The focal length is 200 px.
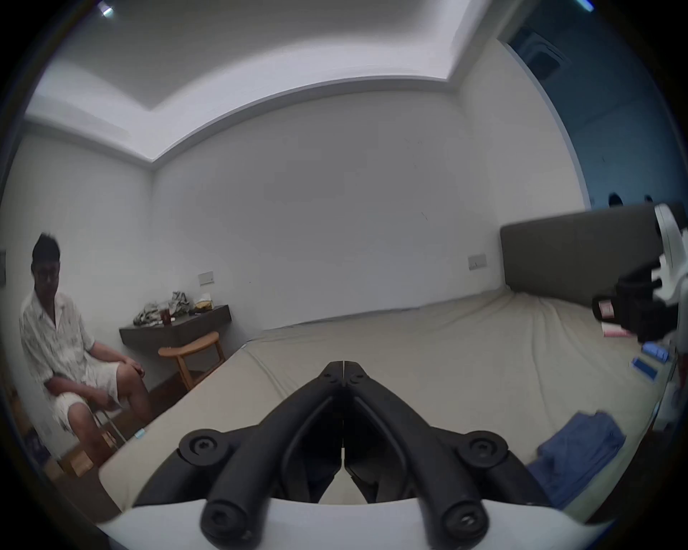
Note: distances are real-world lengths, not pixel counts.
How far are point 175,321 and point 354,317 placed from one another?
1269 millimetres

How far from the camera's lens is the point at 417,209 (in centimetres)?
136.1

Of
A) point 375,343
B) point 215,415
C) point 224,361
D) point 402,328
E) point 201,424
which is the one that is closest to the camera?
point 201,424

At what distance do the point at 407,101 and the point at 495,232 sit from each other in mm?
1336

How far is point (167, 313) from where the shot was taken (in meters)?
0.972

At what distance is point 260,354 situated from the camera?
1.020 metres

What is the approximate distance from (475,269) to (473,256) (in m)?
0.102

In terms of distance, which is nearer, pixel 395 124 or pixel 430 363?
pixel 430 363

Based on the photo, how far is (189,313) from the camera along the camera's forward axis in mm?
1208

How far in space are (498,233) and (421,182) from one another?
767mm

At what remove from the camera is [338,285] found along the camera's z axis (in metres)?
1.435

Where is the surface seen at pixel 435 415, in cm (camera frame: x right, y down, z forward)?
(23.6, 36.1, 41.2)

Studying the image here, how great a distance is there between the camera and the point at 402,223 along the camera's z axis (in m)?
1.375

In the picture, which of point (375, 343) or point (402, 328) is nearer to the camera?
point (375, 343)

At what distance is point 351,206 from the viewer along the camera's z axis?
1.382m

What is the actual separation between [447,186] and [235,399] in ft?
5.928

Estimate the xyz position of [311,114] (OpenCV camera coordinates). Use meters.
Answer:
(-0.268, -1.332, 1.326)

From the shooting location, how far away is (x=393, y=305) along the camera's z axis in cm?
143.0

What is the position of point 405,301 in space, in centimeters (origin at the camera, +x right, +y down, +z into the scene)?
(44.3, 18.6, 142.3)

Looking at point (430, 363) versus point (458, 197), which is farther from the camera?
point (458, 197)

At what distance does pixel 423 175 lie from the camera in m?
1.335

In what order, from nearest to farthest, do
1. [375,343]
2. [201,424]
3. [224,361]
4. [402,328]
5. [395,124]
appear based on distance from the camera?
[201,424] → [375,343] → [402,328] → [224,361] → [395,124]

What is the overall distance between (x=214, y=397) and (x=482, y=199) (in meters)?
2.086
